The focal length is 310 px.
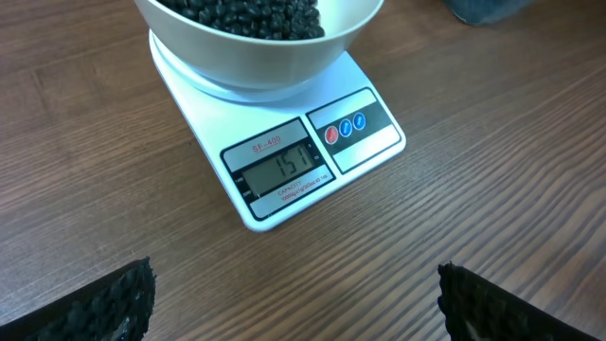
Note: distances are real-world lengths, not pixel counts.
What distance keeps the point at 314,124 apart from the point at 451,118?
15.4 cm

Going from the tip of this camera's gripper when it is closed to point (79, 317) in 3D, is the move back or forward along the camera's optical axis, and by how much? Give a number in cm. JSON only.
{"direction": "back", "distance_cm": 3.0}

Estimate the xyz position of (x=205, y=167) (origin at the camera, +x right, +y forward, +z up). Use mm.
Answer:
(-73, 229, 3)

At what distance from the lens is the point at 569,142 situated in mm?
330

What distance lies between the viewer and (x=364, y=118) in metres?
0.253

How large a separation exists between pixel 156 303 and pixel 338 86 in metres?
0.205

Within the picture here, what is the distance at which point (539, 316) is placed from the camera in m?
0.063

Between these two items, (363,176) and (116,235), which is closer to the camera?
(116,235)

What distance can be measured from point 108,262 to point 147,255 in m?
0.023

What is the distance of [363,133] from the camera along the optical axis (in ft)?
0.818

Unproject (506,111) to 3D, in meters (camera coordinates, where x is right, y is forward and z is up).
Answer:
(0.217, 0.327, 0.064)

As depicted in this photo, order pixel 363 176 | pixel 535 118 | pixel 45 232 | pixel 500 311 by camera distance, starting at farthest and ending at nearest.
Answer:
1. pixel 535 118
2. pixel 363 176
3. pixel 45 232
4. pixel 500 311

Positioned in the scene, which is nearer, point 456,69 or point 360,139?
point 360,139

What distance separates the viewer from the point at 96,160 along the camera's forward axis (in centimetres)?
21.3

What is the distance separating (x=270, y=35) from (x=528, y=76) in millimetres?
322

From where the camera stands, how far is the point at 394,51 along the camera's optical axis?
0.323m

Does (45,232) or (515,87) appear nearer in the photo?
(45,232)

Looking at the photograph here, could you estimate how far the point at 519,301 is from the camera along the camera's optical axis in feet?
0.229

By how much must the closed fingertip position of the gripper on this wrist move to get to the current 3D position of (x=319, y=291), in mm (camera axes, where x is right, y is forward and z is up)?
(12, 119, -50)

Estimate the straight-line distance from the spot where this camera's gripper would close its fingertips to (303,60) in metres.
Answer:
0.123

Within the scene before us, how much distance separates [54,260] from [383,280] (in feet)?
0.713

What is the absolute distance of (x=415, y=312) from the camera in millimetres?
223

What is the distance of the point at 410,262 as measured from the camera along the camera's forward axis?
0.777ft

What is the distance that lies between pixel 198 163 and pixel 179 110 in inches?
1.90

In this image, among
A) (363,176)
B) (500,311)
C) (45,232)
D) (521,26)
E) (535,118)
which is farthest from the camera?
(521,26)

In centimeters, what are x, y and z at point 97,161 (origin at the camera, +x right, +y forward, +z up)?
(-14.5, 21.3, 0.7)

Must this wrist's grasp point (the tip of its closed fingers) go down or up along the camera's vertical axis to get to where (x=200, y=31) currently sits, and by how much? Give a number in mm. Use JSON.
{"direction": "up", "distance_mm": 101}
